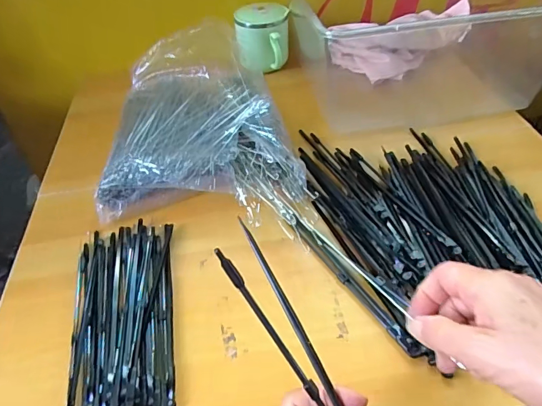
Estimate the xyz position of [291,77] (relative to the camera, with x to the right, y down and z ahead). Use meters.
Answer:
(0.031, -0.188, 0.611)

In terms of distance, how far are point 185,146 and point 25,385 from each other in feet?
0.843

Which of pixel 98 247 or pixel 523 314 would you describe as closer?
pixel 523 314

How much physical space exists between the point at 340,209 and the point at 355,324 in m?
0.116

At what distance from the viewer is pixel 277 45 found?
1.902ft

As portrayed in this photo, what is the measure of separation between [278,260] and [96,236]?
0.189 metres

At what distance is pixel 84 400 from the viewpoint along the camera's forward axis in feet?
0.981

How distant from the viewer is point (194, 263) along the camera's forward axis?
386 mm

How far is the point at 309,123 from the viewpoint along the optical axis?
20.64 inches

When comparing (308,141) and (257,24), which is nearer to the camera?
(308,141)

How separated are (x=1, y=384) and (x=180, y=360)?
5.28 inches

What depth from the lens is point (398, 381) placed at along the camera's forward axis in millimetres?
303

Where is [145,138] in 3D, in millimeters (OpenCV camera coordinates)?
(-137, -70, 446)

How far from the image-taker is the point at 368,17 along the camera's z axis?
0.671 meters

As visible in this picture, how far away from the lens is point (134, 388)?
0.293 metres

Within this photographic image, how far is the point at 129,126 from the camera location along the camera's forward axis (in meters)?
0.470

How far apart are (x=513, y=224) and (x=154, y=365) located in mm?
334

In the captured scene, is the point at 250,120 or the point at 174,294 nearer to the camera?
the point at 174,294

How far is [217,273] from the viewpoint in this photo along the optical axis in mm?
376

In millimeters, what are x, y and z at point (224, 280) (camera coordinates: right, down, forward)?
(-43, 70, 371)

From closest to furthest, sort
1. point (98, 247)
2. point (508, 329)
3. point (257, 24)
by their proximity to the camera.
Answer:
point (508, 329)
point (98, 247)
point (257, 24)

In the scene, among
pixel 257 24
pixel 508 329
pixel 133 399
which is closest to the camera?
pixel 508 329

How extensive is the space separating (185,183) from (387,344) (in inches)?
9.49
